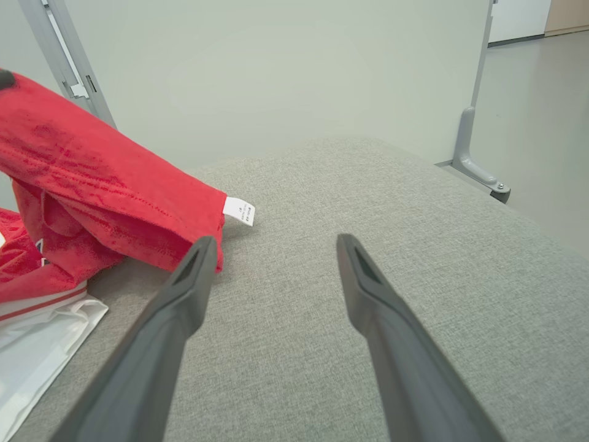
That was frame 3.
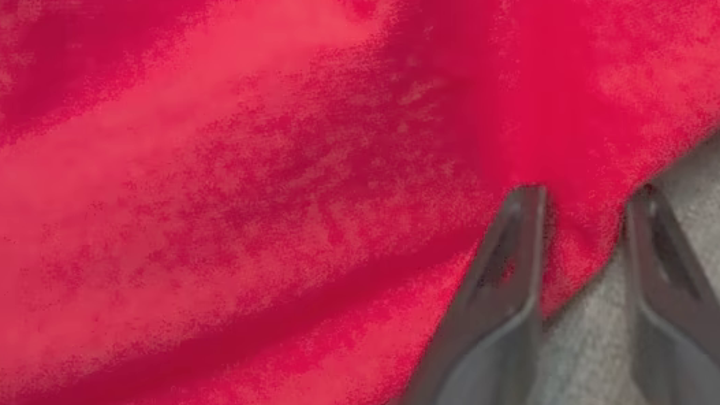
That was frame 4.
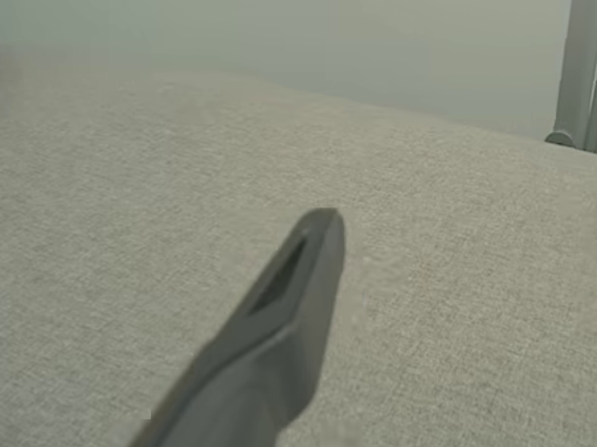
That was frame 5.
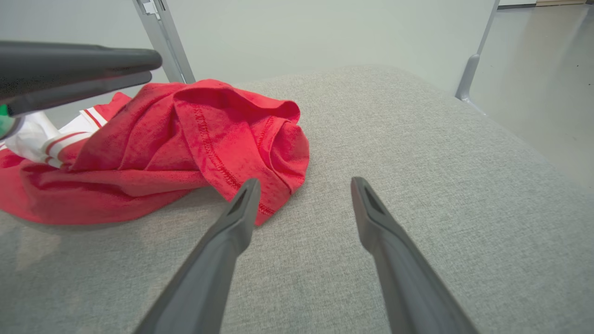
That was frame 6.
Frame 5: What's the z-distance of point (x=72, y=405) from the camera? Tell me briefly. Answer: Its depth is about 26.2 cm.
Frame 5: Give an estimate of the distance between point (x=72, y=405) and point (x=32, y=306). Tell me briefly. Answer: It comes to 6.3 cm.
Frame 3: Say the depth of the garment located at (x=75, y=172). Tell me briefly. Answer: 18.4 cm or so.
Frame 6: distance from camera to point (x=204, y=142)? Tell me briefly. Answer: Approximately 16.7 cm.
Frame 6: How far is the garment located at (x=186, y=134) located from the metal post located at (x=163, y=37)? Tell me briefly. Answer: It comes to 60.1 cm.
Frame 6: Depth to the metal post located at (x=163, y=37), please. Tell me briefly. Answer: Depth: 59.2 cm.
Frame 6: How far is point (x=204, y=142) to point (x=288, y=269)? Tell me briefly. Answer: About 10.9 cm apart.
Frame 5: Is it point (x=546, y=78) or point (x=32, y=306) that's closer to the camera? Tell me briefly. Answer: That's point (x=32, y=306).
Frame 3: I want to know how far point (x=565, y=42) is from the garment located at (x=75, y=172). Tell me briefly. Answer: approx 425.1 cm
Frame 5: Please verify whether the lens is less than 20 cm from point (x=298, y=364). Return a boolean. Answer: True
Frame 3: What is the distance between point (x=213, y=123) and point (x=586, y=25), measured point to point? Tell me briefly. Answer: Estimated: 467.0 cm.
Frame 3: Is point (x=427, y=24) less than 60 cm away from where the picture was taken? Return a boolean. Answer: False
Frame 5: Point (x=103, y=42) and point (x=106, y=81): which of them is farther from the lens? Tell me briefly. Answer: Point (x=103, y=42) is more distant.
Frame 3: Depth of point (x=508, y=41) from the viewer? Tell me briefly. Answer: It's 325.2 cm away.
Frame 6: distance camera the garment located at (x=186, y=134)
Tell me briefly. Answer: The camera is 16.4 cm from the garment located at (x=186, y=134).
